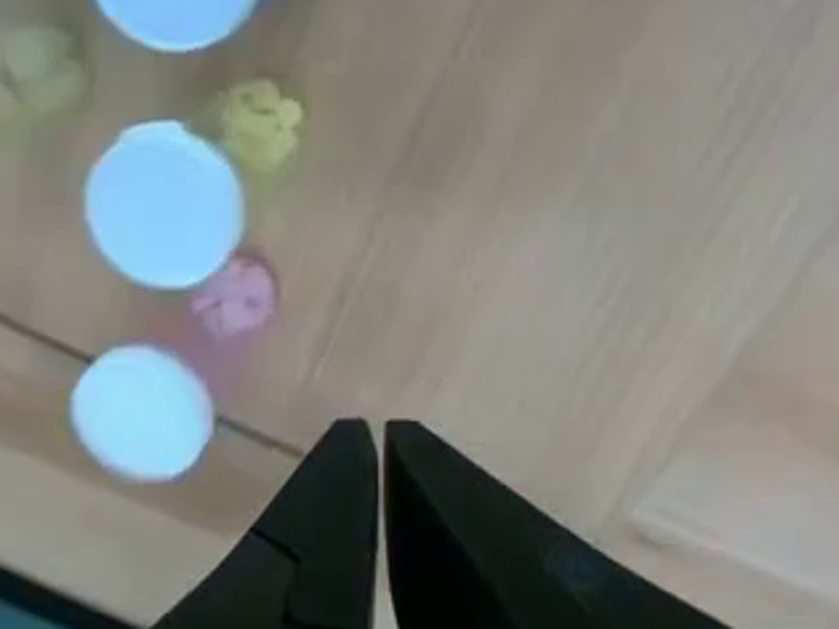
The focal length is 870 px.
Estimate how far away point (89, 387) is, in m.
0.164
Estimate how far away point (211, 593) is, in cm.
6.5
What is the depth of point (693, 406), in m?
0.203
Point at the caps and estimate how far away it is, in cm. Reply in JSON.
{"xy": [161, 198], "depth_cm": 14.2}
